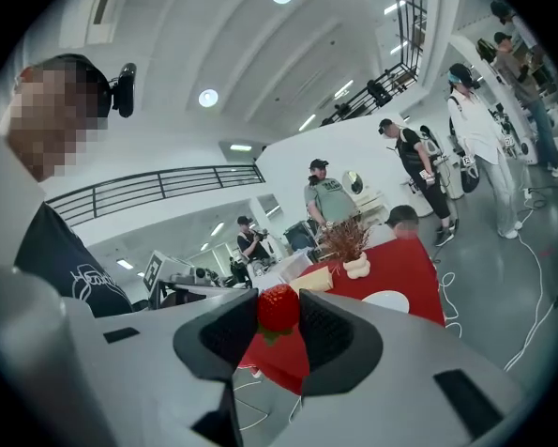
A straight line from pixel (308, 137) to the strawberry at (278, 307) would be 4.06 meters long.
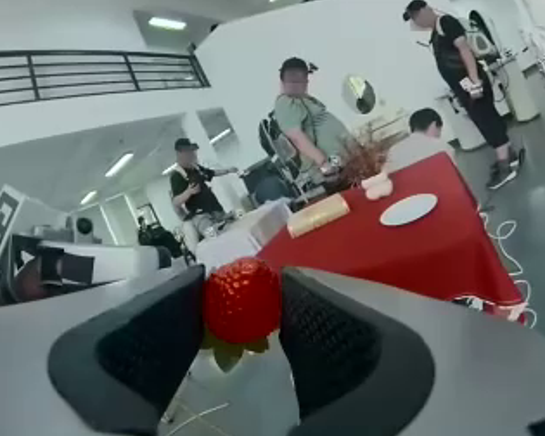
A straight line from the white plate at (409, 210) to pixel (104, 158) would be 4.42 meters long.
